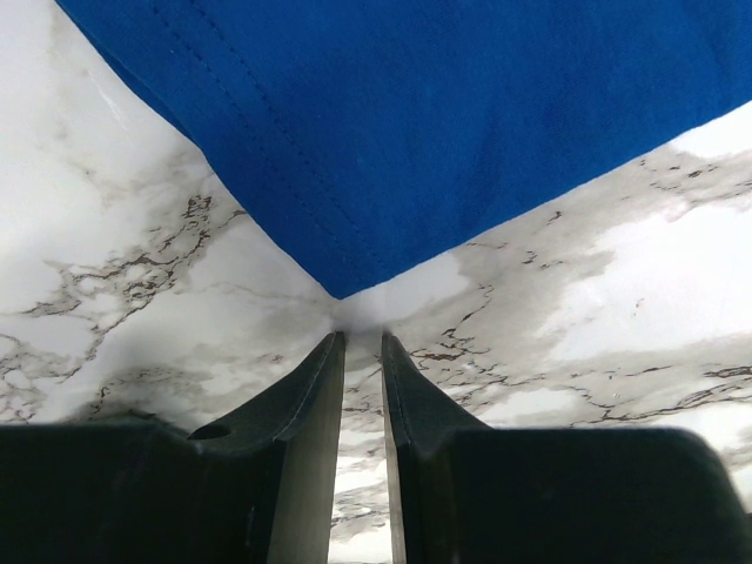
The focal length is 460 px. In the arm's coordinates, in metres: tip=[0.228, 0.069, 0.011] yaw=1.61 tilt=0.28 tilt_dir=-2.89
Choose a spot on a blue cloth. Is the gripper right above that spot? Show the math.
Blue cloth: pixel (382, 129)
Where the gripper would land: (360, 341)
Error right in the image ≈ 0.008 m
Error up in the image ≈ 0.070 m
Image right, in the arm's axes = (cos(yaw), sin(yaw)) = (cos(1.61), sin(1.61)) = (-0.039, 0.999)
Image up, in the arm's axes = (-sin(yaw), cos(yaw)) = (-0.999, -0.039)
Move = error right × image right + error up × image up = 0.008 × (-0.039, 0.999) + 0.070 × (-0.999, -0.039) = (-0.070, 0.005) m
New position = tip + move = (0.228, 0.069) + (-0.070, 0.005) = (0.158, 0.074) m
Distance to move = √((-0.070)² + 0.005²) = 0.070 m
Lined up (within 0.02 m)? 0.070 ≥ 0.02, so no
